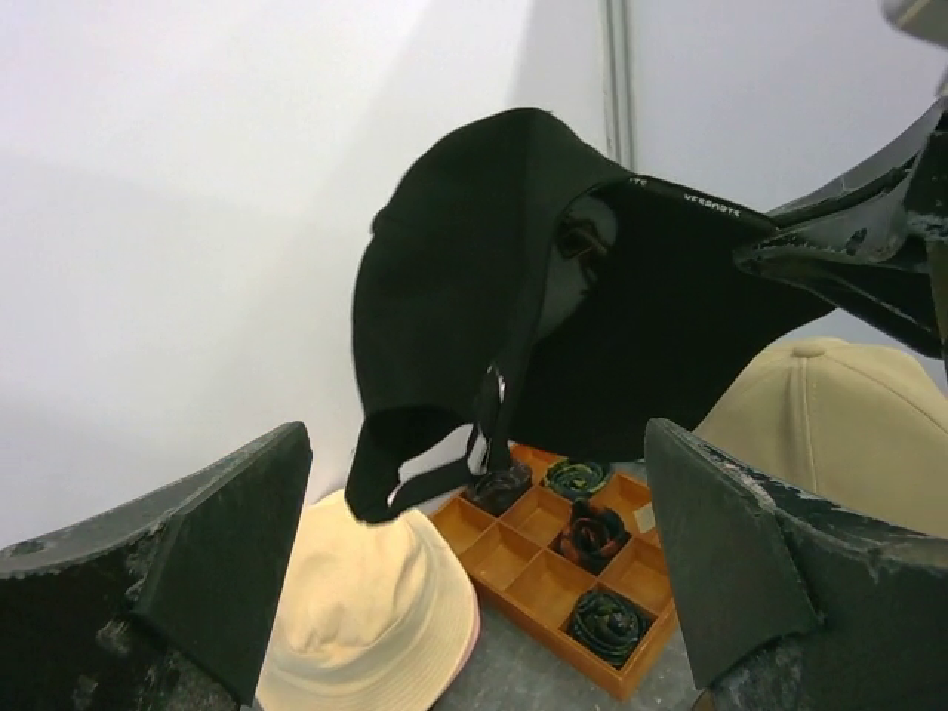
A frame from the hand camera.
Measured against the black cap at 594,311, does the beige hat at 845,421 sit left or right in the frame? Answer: right
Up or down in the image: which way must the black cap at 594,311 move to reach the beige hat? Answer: down
